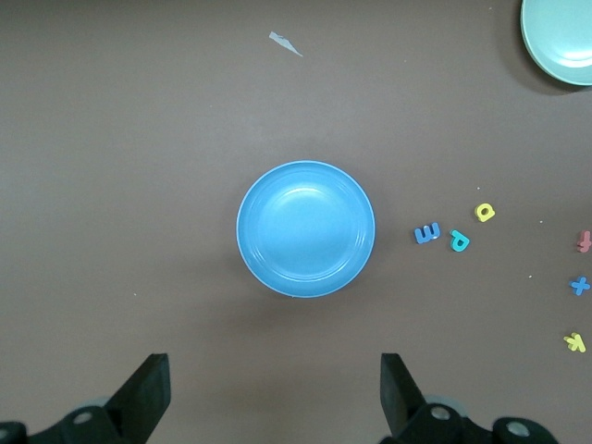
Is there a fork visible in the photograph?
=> No, there is no fork.
The surface at (576, 23) is it farther from camera than the surface at (445, 408)? True or false?
=> true
distance from camera to the surface at (516, 259)? No need to be exact.
=> about 55 centimeters
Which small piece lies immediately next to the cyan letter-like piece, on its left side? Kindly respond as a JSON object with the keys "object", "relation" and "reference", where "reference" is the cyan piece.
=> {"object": "blue letter-like piece", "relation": "next to", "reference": "cyan letter-like piece"}
How far into the scene is the surface at (270, 171), counting from the camera? No need to be exact.
=> about 50 centimeters
what is distance of the blue plate seen at (305, 228) to the camera
No need to be exact.
=> about 53 centimeters
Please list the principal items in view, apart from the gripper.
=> Two plates, several small colourful letter-like pieces, and a pale scrap.
